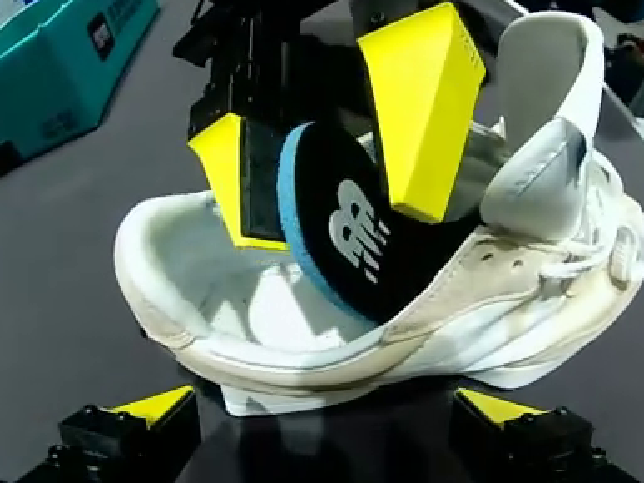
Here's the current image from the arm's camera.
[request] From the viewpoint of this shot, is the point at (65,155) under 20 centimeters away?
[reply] no
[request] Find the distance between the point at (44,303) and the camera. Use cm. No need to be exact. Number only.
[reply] 22
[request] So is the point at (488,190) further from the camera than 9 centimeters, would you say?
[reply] no
